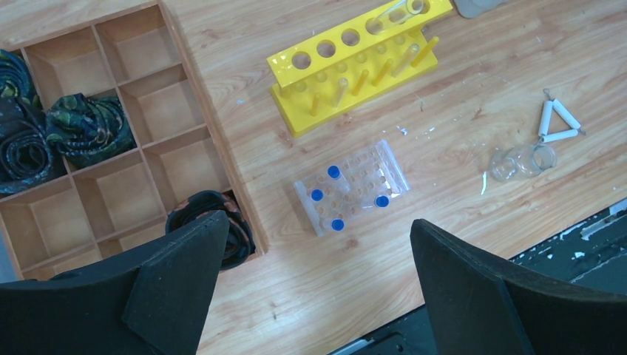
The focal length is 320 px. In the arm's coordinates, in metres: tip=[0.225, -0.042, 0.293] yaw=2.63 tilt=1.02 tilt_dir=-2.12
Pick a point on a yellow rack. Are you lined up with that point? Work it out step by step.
Yellow rack: at (339, 44)
Spot straight below the gripper: (307, 224)
Offset right in the image: about 0.030 m
Offset up in the image: about 0.202 m
Image right, in the arm's axes = (cos(yaw), sin(yaw)) = (cos(2.63), sin(2.63)) = (-0.872, 0.490)
Image up, in the arm's axes = (-sin(yaw), cos(yaw)) = (-0.490, -0.872)
Move = offset right * image right + offset up * image up = 0.030 * (-0.872, 0.490) + 0.202 * (-0.490, -0.872) = (-0.125, -0.161) m
Target = tip + move = (0.225, -0.042) + (-0.125, -0.161) = (0.100, -0.203) m
Length of the move = sqrt((-0.125)^2 + (-0.161)^2) = 0.204 m
Lined up (within 0.02 m)? 0.204 >= 0.02, so no
